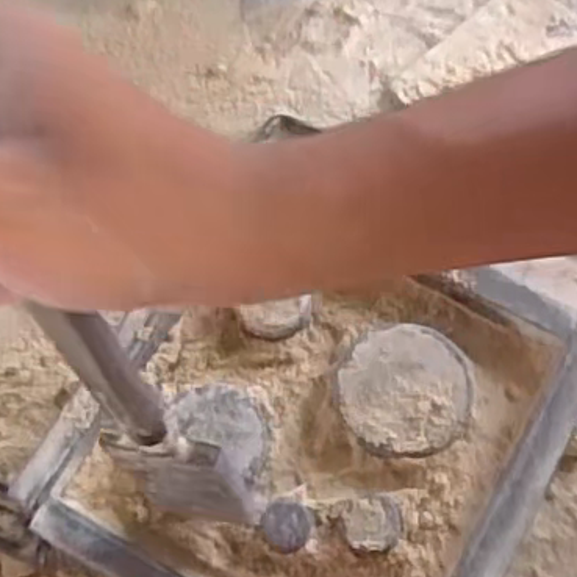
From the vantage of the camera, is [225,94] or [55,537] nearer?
[55,537]

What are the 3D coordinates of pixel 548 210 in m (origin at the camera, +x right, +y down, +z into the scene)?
(0.076, -0.023, 0.267)

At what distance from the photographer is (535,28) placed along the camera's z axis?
747 millimetres

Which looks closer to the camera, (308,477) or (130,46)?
(308,477)

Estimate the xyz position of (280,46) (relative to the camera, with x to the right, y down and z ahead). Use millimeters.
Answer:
(-6, -195, 740)

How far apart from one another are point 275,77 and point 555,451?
0.396m

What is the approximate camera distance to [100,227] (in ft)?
0.712

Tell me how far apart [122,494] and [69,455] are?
0.035 meters

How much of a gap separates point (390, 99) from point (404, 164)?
48.5 centimetres

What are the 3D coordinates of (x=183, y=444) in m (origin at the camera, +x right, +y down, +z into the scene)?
(-0.044, 0.066, 0.384)

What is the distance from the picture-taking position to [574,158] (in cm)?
25.7

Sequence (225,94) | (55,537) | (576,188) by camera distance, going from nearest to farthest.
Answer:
(576,188), (55,537), (225,94)

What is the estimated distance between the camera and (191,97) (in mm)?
729

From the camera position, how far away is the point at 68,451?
473 mm

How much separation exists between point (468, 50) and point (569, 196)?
50.4 cm

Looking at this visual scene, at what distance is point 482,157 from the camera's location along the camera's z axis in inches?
9.87

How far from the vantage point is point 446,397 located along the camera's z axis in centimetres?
47.5

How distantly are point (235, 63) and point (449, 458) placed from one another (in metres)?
0.400

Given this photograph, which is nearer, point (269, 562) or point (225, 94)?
point (269, 562)

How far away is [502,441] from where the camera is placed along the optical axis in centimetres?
48.5

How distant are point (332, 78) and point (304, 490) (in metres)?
0.374

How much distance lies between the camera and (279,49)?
73.9cm

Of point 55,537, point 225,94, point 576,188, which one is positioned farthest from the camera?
point 225,94
